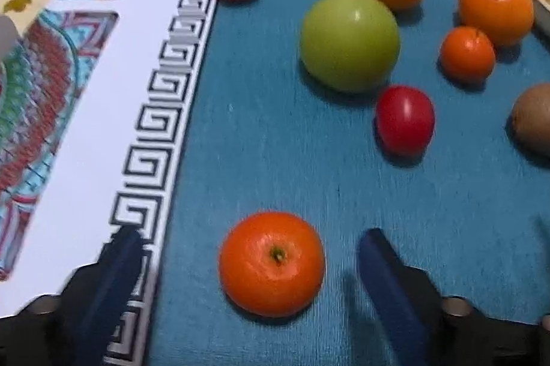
Should I advise someone starting from the tangerine located at <272, 255> to search to the right in the image for the bright orange mandarin located at <496, 5>? -> yes
Is the bright orange mandarin located at <496, 5> farther from the left or right edge of the photo? -> left
